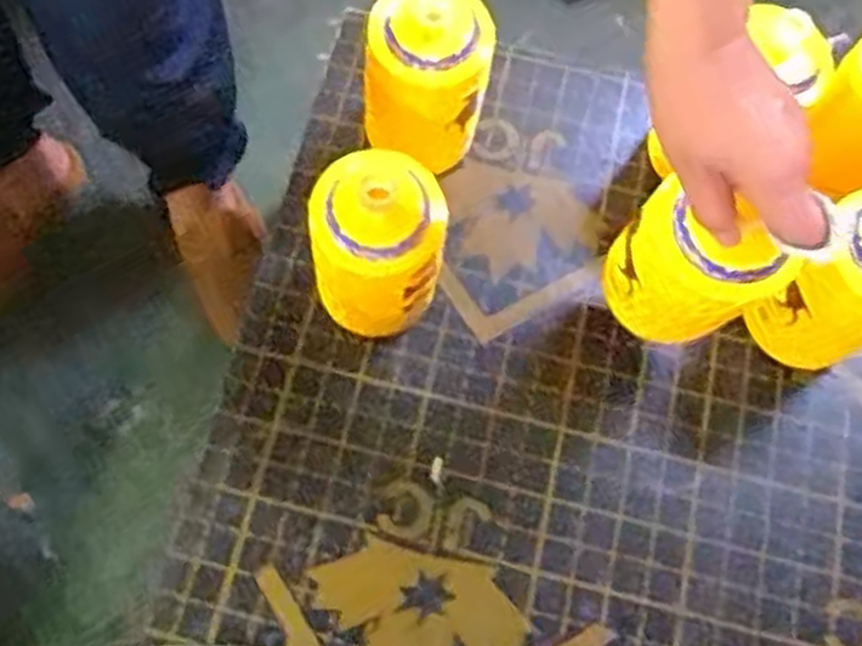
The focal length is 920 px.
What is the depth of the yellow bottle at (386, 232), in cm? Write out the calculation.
Opposite edges: (376, 148), (376, 339)
Physical size ≈ 13.2 cm
Size in the image = 339 - 148 = 191 px
Depth = focal length * physical size / size in the image = 920 * 13.2 / 191 = 63.6 cm
